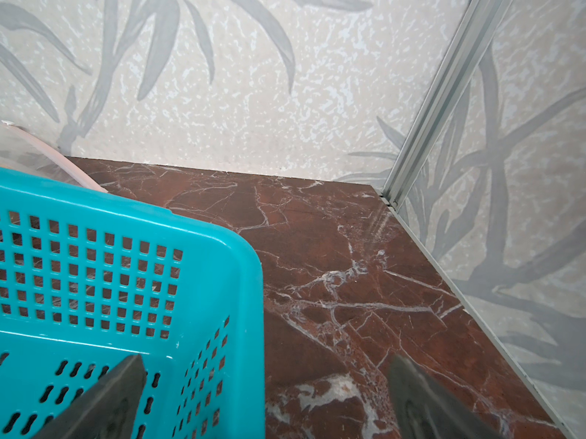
Relative to the hand, does the empty teal basket near [224, 292] fall on the left or right? Tell me briefly. Answer: Left, that's it.
How far must the jaws travel forward to reach the level of the empty teal basket near [224, 292] (cm)? Tell me briefly. Answer: About 5.6 centimeters, forward only.
